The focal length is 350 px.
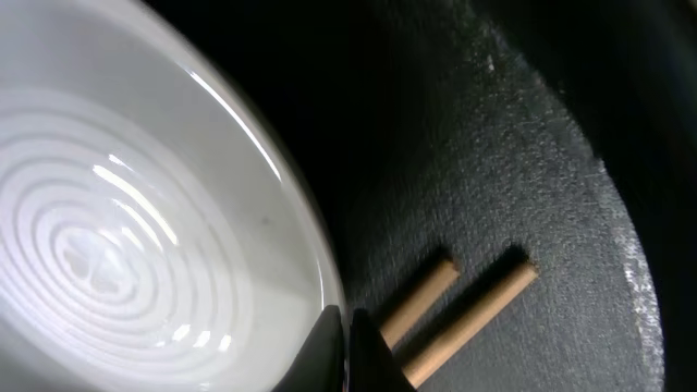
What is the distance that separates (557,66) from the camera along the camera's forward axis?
70 mm

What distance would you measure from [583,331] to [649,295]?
1.9 cm

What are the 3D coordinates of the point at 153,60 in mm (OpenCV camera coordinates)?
(-49, -34, 89)

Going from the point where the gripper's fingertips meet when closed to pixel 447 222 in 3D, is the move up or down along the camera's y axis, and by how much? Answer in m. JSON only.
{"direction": "up", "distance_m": 0.028}

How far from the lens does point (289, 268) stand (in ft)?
0.335

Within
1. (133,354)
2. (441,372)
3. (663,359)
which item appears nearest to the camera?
(663,359)

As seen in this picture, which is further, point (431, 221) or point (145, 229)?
point (145, 229)

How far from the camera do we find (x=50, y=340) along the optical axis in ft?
0.469

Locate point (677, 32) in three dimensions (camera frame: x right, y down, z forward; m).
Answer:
(0.063, -0.031, 0.066)

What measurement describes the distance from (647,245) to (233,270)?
0.356ft

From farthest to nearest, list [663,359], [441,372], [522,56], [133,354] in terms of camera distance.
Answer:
1. [133,354]
2. [441,372]
3. [663,359]
4. [522,56]

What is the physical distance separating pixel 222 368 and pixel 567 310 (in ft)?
0.370

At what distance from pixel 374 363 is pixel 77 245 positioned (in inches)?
4.52

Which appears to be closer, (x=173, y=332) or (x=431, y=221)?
(x=431, y=221)

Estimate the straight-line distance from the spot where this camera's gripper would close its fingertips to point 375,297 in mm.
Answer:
14

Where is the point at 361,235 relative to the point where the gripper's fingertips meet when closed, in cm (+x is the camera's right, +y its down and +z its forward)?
(0.4, -2.4, 0.3)

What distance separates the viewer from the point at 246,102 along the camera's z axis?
0.289ft

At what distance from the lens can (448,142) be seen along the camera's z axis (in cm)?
8.3

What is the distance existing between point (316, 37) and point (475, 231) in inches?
2.41

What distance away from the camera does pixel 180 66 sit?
0.088 meters

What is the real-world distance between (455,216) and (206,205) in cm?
7.0

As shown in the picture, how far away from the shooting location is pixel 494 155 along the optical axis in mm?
81

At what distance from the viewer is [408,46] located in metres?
0.076

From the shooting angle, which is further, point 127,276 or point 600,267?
point 127,276

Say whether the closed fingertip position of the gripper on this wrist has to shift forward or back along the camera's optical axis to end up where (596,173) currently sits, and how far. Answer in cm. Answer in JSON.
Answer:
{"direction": "back", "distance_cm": 1.8}

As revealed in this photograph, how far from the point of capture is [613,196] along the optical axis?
0.256 feet

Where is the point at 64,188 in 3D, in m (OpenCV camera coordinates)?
(-0.091, -0.002, 0.113)
